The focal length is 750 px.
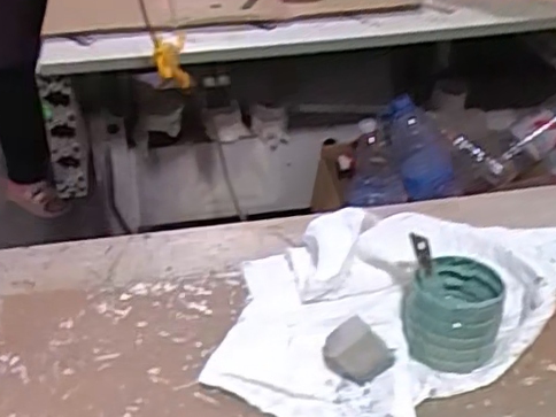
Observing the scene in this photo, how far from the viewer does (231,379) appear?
55.7 centimetres

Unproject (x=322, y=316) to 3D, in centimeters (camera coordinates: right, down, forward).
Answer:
(3.4, 8.8, 61.6)

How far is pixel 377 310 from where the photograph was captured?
611 millimetres

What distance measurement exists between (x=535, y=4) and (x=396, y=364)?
3.074 ft

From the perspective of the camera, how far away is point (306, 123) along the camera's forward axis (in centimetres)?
171.0

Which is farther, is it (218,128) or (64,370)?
(218,128)

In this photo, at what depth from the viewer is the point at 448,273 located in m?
0.598

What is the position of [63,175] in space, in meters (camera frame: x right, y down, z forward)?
(-0.400, -0.062, 1.361)

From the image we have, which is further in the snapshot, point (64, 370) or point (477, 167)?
point (477, 167)

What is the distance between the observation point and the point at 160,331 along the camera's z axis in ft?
2.010

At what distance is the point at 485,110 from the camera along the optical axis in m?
1.681

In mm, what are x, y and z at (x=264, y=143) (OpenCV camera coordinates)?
(-32, -144, 1670)

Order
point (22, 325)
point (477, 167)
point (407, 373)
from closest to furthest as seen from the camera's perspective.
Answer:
point (407, 373) → point (22, 325) → point (477, 167)

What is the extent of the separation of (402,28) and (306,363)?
2.624 feet

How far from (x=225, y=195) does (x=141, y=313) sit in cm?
115.2

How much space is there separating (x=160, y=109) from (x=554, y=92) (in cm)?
81.9

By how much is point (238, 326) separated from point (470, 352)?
0.175 metres

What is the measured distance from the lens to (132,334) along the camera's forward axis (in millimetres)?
608

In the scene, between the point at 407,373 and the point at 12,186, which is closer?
the point at 407,373

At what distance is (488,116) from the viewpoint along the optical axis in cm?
167.1

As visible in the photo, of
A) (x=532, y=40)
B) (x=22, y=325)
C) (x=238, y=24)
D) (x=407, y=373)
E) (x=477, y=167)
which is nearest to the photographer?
(x=407, y=373)

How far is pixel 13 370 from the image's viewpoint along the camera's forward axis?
57.2 cm

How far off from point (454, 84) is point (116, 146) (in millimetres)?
739
